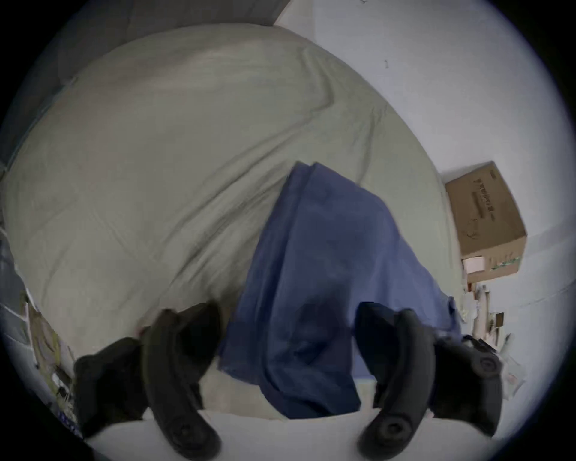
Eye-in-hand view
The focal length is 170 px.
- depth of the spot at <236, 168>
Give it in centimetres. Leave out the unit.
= 10.9
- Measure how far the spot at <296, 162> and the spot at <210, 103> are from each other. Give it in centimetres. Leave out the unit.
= 9.6
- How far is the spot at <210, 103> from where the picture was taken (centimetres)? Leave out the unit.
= 11.2
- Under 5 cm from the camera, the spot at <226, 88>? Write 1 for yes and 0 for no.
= 0
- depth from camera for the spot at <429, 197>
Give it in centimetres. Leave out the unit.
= 38.8
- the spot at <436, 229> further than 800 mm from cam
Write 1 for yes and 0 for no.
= 0
